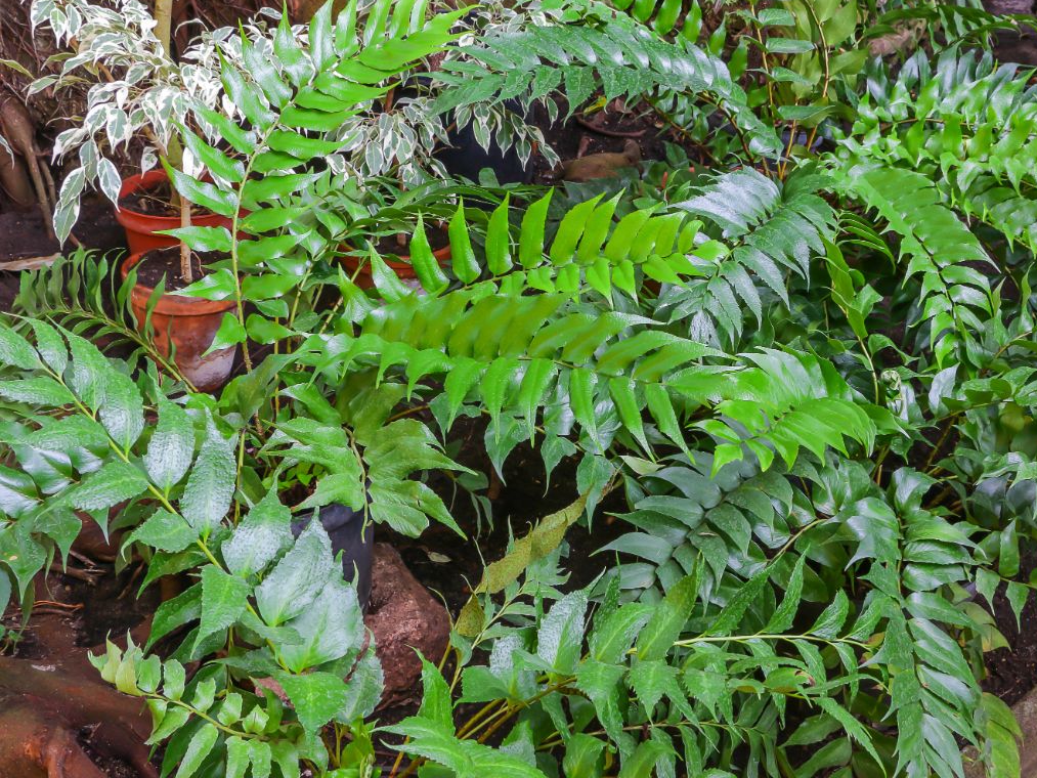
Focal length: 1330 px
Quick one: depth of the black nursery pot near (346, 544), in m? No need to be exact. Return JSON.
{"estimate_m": 1.5}
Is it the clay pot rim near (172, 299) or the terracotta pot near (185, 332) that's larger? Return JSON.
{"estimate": "terracotta pot"}
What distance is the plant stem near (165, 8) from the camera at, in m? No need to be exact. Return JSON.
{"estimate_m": 2.1}
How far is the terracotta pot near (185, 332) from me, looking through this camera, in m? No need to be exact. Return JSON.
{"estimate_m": 2.0}
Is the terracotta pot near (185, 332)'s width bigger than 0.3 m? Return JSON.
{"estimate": false}
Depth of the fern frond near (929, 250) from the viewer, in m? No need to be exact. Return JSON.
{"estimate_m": 1.7}
